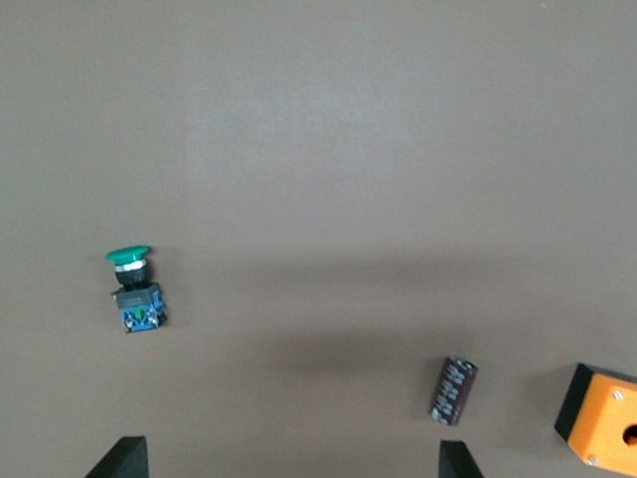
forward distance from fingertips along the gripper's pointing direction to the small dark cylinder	30.7 centimeters.
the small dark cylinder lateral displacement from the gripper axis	Right by 13.2 centimeters.
